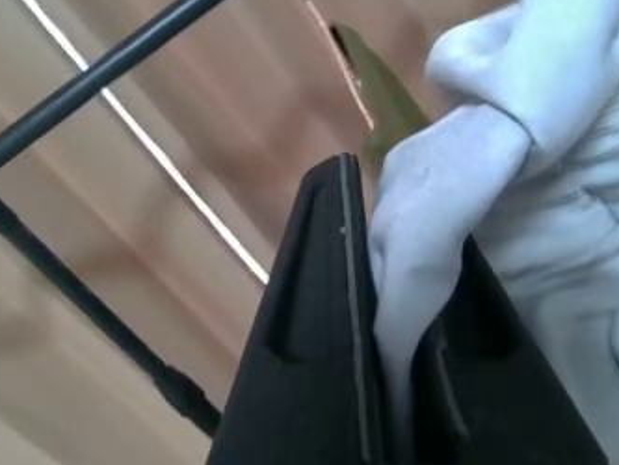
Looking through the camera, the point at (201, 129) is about 76 centimeters away.
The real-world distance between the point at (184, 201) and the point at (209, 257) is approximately 9 centimeters.
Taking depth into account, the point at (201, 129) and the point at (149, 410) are 41 centimeters apart.
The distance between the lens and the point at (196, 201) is 79 centimeters.
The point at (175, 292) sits 83 centimeters from the camera.
